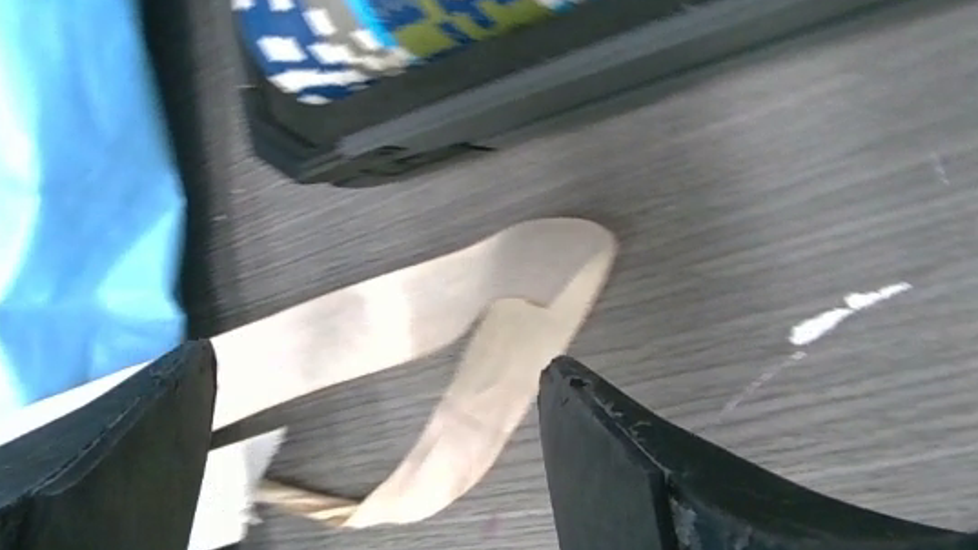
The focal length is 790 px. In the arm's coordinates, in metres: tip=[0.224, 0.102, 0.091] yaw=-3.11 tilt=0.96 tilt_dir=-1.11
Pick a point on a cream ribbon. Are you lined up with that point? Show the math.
Cream ribbon: pixel (516, 286)
Where the gripper would land, going straight down: (528, 332)
Offset right in the image ≈ -0.004 m
Offset up in the image ≈ 0.013 m
Image right, in the arm's axes = (cos(yaw), sin(yaw)) = (cos(-3.11), sin(-3.11)) = (-1.000, -0.032)
Image up, in the arm's axes = (-sin(yaw), cos(yaw)) = (0.032, -1.000)
Move = offset right * image right + offset up * image up = -0.004 * (-1.000, -0.032) + 0.013 * (0.032, -1.000) = (0.004, -0.013) m
Goal = tip + move = (0.224, 0.102) + (0.004, -0.013) = (0.228, 0.089) m
Length of the move = sqrt(0.004^2 + (-0.013)^2) = 0.014 m
Lined up (within 0.02 m)? 0.014 < 0.02, so yes
